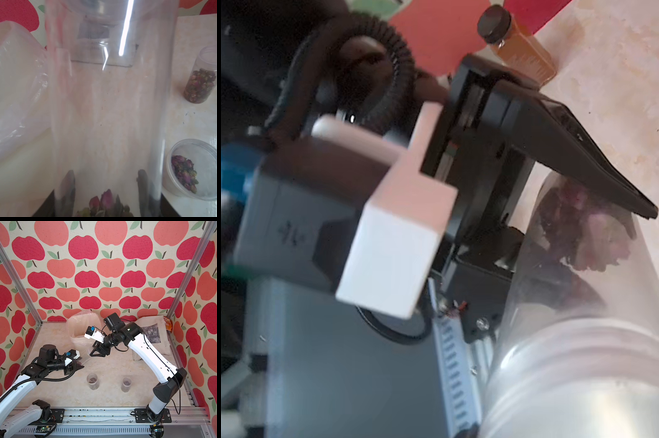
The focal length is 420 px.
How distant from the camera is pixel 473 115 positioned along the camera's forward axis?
0.182 metres

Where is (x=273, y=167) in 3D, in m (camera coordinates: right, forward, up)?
(-0.041, 0.135, 0.013)

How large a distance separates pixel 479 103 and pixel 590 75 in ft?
1.271

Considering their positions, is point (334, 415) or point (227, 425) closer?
point (334, 415)

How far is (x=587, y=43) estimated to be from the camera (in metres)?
0.526

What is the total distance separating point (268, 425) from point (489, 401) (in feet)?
2.661

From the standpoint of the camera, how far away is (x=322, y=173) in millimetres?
136

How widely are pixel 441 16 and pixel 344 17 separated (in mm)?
524

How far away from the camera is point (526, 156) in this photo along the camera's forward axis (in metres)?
0.172

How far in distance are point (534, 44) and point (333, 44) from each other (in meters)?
0.413

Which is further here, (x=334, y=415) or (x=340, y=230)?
(x=334, y=415)

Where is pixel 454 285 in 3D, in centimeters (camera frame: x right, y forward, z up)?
(0.8, 19.2, -2.7)

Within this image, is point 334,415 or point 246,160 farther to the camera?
point 334,415

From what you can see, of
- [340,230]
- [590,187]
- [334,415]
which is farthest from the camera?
[334,415]

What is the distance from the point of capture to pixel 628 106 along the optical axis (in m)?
0.448

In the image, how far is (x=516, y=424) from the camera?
0.269ft

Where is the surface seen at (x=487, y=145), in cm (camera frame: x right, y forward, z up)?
(2.0, 17.6, 2.8)

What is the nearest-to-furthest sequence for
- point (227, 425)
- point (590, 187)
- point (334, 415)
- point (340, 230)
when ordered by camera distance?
1. point (340, 230)
2. point (590, 187)
3. point (334, 415)
4. point (227, 425)

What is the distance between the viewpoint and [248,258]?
0.458ft

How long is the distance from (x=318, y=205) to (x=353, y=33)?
78 millimetres

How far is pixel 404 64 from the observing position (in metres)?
0.197

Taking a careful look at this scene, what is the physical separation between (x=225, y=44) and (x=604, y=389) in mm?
159

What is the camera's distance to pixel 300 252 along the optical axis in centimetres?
13.7
